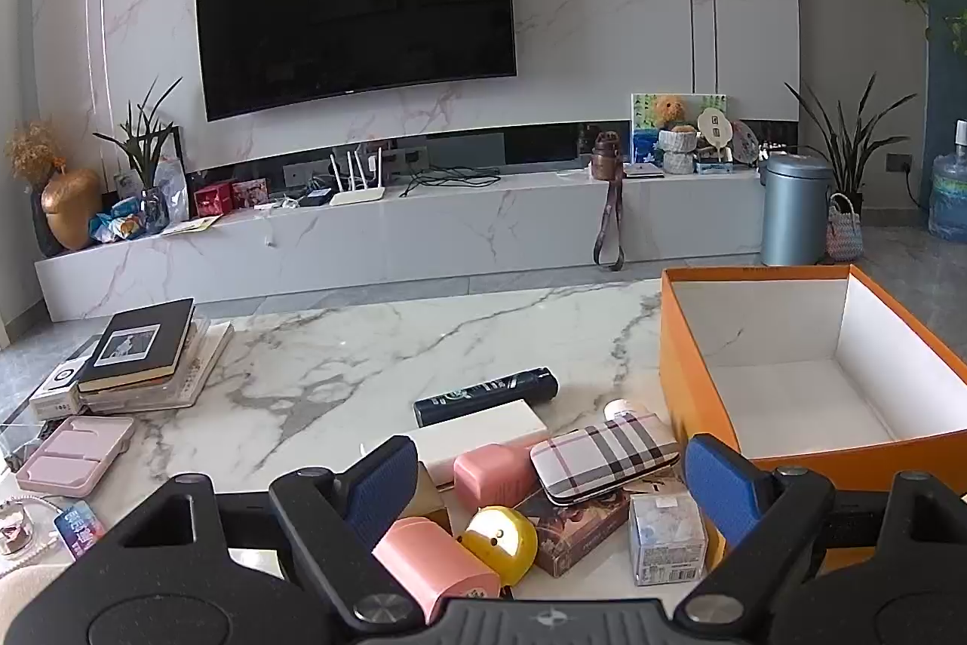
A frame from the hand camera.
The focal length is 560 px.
The segment joining the white flat box at x=481, y=430 and the pink tray at x=78, y=453 has a length of 440 mm.
The picture puts the orange box at x=707, y=403 at a depth of 353 mm.
Taking depth into account, the plaid case at x=606, y=456 and the blue bin at x=794, y=211 are 1652 mm apart.
Going straight from the orange box at x=707, y=403 to the marble table at x=368, y=351 covers 444 mm.
Depth-wise, of the small printed carton at x=666, y=539 and the plaid case at x=606, y=456, the nearer is the small printed carton.
